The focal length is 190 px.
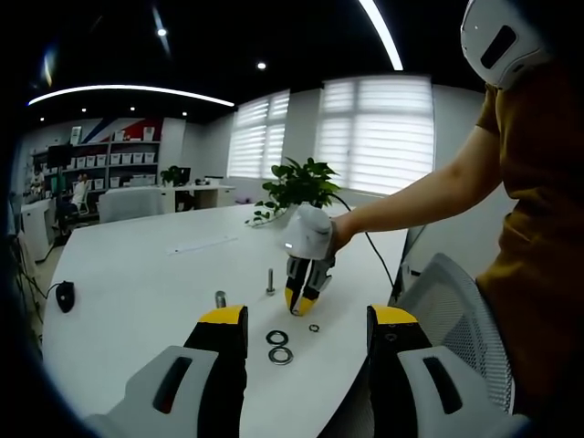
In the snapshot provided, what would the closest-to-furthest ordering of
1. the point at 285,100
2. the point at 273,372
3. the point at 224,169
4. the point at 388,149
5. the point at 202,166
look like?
1. the point at 273,372
2. the point at 388,149
3. the point at 285,100
4. the point at 224,169
5. the point at 202,166

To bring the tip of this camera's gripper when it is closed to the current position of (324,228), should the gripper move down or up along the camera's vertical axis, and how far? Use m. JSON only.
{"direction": "up", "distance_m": 0.052}

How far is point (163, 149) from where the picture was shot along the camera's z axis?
3.535 meters

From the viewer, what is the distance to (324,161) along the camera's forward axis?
9.029 ft

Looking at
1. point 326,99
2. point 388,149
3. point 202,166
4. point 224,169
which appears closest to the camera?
point 388,149

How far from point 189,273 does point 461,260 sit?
2.578 m

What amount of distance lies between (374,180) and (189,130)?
4.824 meters

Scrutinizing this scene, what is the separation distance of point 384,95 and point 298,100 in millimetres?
1456

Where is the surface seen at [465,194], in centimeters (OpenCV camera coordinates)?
(26.2, -4.6, 22.1)

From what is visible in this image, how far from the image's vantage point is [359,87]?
2.245 meters

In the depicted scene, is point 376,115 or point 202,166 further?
point 202,166

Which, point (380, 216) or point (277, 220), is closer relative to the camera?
point (380, 216)

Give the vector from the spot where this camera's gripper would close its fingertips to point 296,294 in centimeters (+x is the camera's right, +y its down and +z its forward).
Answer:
(-1.2, 7.2, 22.6)

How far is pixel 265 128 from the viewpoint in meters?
3.441

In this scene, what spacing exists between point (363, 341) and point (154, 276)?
0.482 metres

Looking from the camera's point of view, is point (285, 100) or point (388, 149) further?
point (285, 100)

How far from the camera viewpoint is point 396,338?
0.068 m

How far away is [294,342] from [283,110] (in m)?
3.693

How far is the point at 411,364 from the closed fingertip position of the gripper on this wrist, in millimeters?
77

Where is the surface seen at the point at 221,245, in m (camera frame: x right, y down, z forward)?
(-0.275, 0.076, 0.626)

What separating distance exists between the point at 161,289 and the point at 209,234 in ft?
1.364

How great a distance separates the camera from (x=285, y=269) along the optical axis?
520mm

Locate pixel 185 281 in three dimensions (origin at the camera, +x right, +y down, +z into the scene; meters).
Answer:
(-0.268, 0.134, 0.378)

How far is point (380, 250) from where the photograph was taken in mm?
752

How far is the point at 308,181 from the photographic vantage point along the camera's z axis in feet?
3.313

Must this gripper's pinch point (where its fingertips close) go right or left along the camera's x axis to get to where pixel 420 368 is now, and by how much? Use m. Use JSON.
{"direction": "right", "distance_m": 0.040}

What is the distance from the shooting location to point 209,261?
0.499 metres
